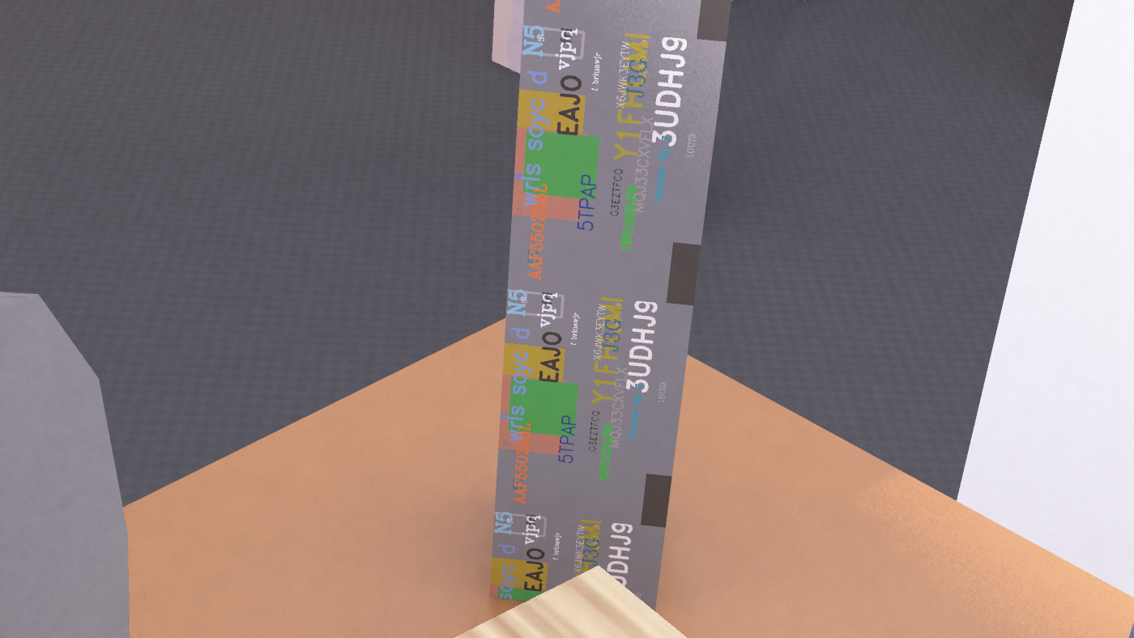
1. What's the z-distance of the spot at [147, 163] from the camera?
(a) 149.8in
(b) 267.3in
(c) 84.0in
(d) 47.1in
c
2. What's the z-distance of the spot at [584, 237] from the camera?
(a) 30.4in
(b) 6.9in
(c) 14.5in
c
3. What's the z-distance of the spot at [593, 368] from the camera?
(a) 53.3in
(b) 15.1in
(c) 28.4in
b
